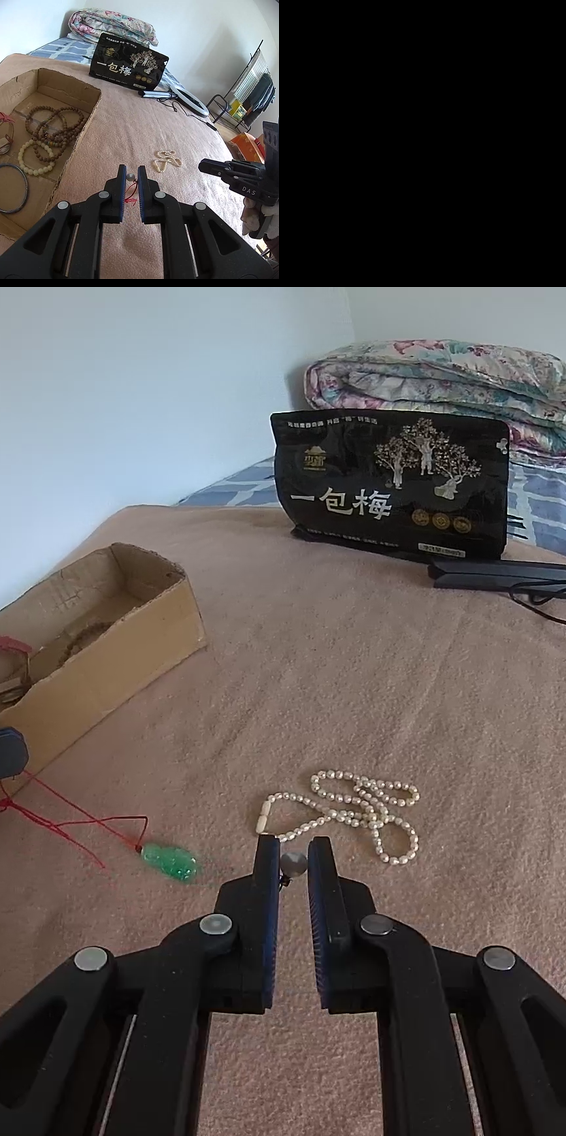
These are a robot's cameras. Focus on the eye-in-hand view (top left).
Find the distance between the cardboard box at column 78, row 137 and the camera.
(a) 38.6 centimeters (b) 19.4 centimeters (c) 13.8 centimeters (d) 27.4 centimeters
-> (c)
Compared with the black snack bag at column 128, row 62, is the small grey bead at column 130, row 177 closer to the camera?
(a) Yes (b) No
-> (a)
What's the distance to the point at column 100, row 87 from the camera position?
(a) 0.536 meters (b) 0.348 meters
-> (b)
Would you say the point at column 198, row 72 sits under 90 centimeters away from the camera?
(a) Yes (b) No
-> (b)
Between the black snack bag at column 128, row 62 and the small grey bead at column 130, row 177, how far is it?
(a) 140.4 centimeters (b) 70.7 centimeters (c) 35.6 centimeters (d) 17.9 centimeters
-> (c)
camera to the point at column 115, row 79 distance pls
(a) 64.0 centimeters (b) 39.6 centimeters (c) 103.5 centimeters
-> (b)
